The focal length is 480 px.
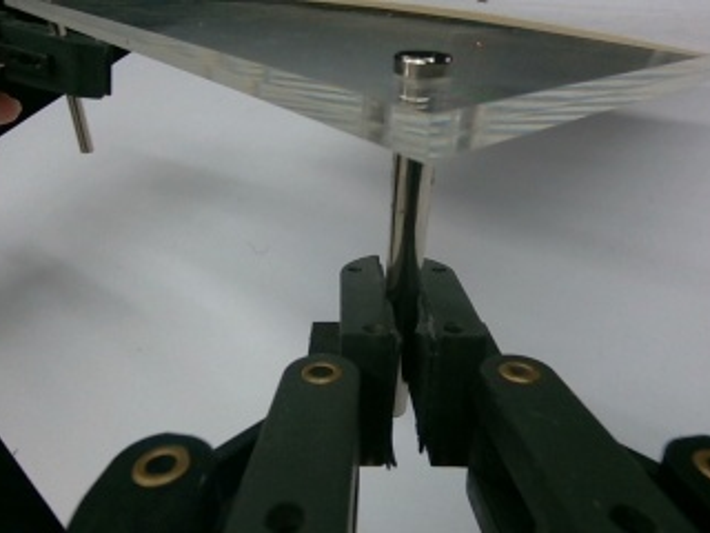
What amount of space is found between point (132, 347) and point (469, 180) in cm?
19.3

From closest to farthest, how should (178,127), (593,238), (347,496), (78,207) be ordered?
1. (347,496)
2. (593,238)
3. (78,207)
4. (178,127)

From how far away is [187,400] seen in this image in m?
0.207

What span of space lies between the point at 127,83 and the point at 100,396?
1.326 ft

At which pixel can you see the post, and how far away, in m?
(409, 212), 0.079 m

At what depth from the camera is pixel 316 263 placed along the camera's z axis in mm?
245

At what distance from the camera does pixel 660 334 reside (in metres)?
0.172

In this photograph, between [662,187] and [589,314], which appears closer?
[589,314]

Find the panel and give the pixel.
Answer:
(504, 78)

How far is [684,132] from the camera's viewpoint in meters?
0.237

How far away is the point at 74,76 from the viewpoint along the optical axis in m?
0.208

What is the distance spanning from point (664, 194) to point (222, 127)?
30.1cm

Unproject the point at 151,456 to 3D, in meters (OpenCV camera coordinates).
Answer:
(-0.023, 0.021, 0.054)

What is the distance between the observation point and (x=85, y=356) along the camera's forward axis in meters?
0.244

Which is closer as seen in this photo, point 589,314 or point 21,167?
point 589,314

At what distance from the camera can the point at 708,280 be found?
18.1 cm

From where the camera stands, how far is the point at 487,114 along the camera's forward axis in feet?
0.201

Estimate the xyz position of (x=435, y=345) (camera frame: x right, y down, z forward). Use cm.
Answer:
(1.2, 1.2, 7.2)

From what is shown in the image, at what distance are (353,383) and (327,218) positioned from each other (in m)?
0.205
